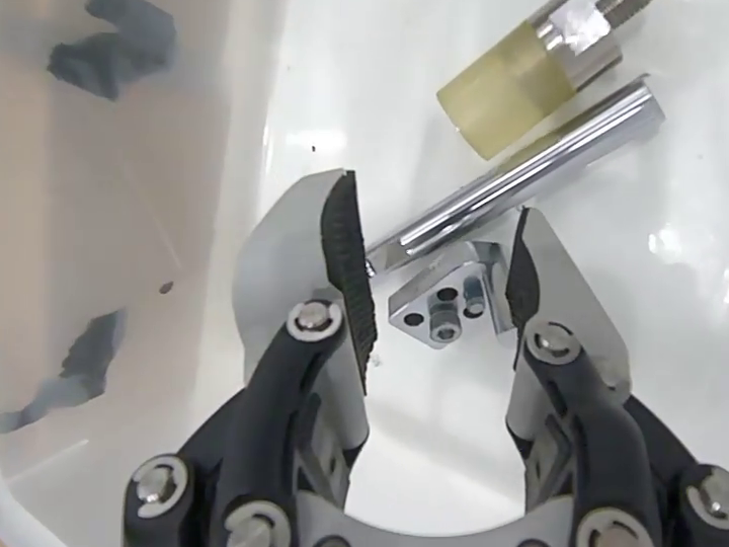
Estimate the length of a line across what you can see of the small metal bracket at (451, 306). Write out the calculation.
Actual size ≈ 2.7 cm
Edge pixels: (438, 255), (460, 338)
Size in the image = √((460 − 438)² + (338 − 255)²) = 86 px
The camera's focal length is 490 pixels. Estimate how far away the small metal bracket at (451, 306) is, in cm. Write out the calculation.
Distance from the camera = focal length × actual size / size in the image = 490 × 2.7 / 86 = 15.4 cm
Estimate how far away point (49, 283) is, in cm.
14.5
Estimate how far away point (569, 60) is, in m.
0.129
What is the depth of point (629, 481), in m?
0.067
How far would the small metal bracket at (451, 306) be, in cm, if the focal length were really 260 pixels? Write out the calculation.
Distance from the camera = focal length × actual size / size in the image = 260 × 2.7 / 86 = 8.2 cm
